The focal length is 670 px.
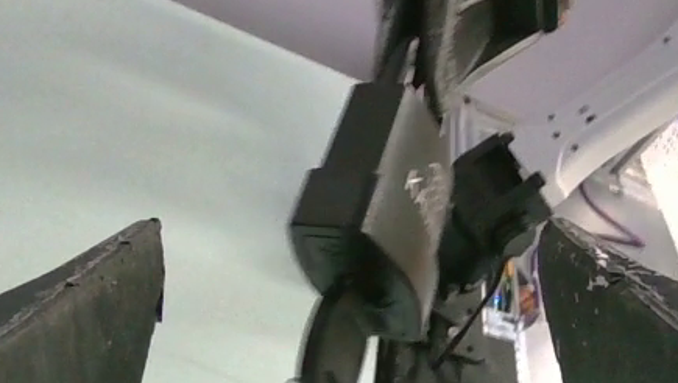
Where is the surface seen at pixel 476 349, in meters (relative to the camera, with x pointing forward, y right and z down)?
(0.602, 0.122, 0.140)

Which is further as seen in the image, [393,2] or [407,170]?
[393,2]

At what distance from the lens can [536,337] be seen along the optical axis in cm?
64.9

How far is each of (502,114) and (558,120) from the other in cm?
35.9

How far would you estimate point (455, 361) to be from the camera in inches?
23.09

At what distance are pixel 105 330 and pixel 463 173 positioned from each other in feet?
1.576

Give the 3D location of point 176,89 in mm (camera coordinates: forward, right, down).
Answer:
(685, -165, -105)

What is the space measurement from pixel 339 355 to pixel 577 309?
2.32 inches

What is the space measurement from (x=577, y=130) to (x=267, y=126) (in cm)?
31.6

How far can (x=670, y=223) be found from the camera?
0.855 metres

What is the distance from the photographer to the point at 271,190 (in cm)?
64.2

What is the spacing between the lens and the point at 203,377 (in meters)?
0.493

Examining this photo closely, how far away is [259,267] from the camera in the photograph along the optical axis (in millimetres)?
577

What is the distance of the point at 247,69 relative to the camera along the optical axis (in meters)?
0.754

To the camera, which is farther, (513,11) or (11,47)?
(11,47)

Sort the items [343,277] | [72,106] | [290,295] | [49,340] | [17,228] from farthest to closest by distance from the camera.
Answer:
1. [72,106]
2. [290,295]
3. [17,228]
4. [343,277]
5. [49,340]

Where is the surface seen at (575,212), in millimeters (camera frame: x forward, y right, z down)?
(815, 290, 25)

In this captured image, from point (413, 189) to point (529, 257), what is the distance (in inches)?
22.96

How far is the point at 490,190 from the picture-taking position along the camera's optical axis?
55.7 cm

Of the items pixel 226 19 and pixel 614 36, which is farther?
pixel 226 19

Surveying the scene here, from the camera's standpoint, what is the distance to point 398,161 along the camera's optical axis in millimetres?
163

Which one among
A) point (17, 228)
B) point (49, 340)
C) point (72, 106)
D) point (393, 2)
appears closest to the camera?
point (49, 340)

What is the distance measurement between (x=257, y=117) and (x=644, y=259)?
0.492 metres
